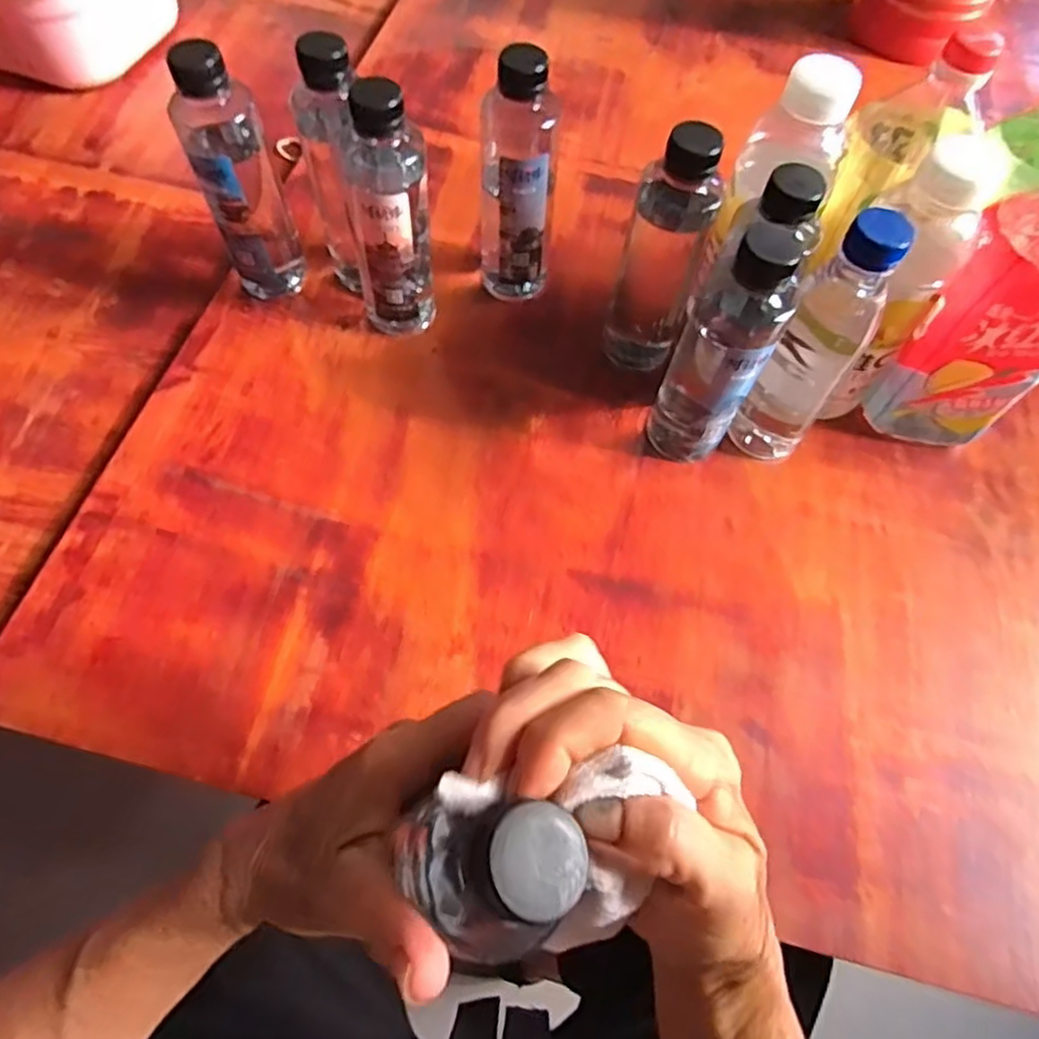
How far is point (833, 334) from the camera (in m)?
0.417
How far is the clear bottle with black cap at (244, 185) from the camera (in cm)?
49.9
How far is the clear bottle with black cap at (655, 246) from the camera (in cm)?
47.3
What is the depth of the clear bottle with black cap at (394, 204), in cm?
48.0
